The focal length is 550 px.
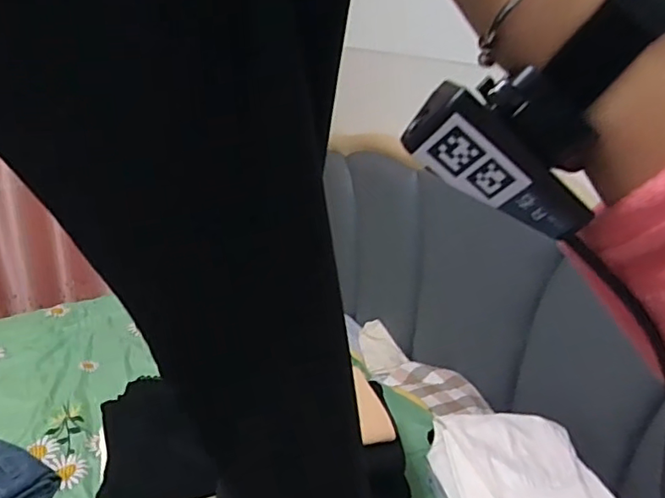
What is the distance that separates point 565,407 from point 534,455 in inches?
7.38

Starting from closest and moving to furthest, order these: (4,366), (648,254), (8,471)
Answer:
(648,254) → (8,471) → (4,366)

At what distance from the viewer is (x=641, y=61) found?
18.4cm

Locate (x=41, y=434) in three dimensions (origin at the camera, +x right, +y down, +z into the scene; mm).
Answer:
(-675, 431, 1253)

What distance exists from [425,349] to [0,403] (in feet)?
3.856

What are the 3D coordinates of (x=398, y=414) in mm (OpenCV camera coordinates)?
(159, 398, 1323)

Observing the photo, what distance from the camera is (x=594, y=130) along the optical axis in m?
0.191

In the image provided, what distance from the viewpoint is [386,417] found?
1.016 metres

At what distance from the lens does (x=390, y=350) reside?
5.757 feet

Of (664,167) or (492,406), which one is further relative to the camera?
(492,406)

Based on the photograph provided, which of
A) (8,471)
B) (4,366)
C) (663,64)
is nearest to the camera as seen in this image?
(663,64)

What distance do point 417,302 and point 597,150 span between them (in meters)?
1.511

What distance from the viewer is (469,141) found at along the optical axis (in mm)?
193

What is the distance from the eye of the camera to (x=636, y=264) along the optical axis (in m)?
0.210

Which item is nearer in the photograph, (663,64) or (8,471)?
(663,64)

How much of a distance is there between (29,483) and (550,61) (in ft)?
4.153

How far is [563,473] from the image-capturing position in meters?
1.096

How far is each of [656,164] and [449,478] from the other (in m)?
1.000

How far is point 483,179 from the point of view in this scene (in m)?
0.201

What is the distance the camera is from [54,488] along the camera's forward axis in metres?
1.116

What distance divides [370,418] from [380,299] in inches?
32.43

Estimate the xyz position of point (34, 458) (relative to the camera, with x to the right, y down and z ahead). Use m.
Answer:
(-0.642, 0.451, 1.161)

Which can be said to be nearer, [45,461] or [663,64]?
[663,64]
